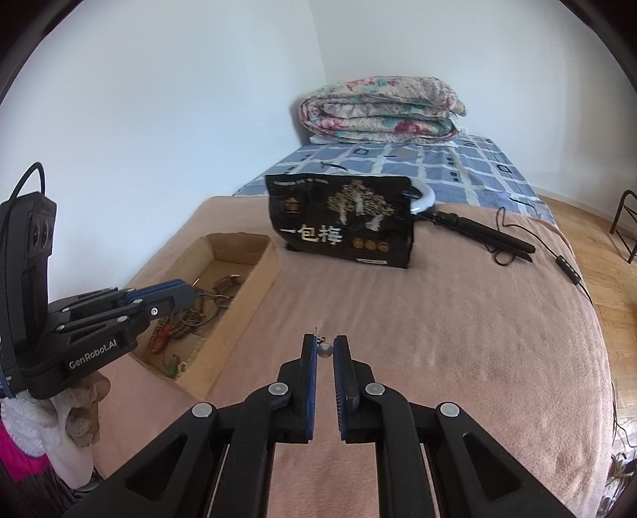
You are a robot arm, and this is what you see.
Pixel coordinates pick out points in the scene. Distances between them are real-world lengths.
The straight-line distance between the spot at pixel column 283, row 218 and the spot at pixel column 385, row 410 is 0.375 metres.
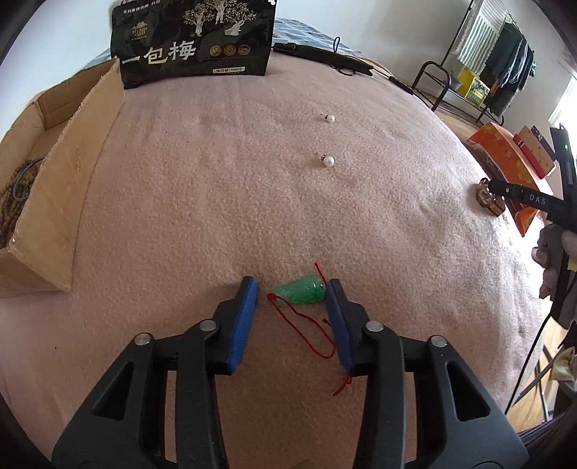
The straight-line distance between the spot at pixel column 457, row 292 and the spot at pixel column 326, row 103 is 0.252 metres.
